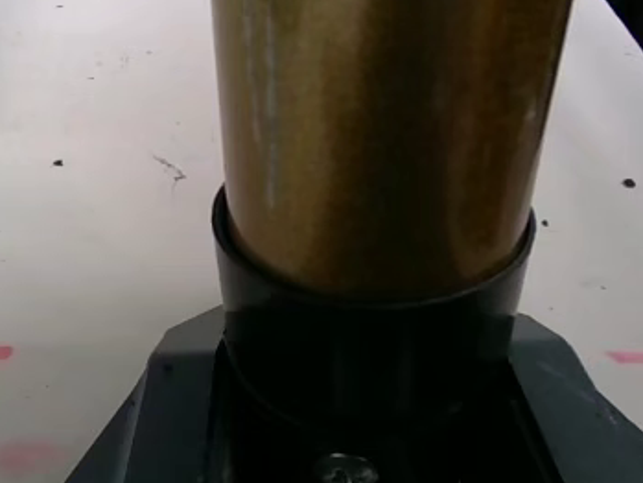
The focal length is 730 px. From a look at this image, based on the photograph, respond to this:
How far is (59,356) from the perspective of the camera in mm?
102

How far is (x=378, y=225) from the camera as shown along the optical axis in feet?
0.190

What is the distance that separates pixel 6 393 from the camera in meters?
0.097

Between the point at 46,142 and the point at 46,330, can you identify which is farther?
the point at 46,142

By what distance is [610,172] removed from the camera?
145mm

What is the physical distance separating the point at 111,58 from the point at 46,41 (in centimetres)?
1.7

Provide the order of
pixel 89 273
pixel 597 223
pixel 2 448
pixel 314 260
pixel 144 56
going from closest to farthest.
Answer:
1. pixel 314 260
2. pixel 2 448
3. pixel 89 273
4. pixel 597 223
5. pixel 144 56

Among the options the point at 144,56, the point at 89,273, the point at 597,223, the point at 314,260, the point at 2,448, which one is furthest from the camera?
the point at 144,56

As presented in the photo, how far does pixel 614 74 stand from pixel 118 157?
116 mm

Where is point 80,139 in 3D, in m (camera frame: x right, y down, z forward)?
(-0.047, -0.020, 0.138)

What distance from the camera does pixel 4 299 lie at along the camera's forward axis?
4.28 inches

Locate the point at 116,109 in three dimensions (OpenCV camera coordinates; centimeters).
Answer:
(-4.2, -2.7, 14.6)

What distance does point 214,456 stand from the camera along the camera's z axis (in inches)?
2.44

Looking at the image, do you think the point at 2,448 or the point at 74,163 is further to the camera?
the point at 74,163

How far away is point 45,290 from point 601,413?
8.2 cm

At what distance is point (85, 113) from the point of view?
0.144m

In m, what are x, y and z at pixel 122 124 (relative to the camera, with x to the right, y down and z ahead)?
(-0.040, -0.024, 0.142)

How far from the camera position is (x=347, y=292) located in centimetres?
6.1

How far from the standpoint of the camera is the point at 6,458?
90 millimetres

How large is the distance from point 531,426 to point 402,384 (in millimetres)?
12

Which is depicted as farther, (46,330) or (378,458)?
(46,330)

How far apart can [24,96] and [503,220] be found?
118mm

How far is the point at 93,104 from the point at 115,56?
0.019 metres
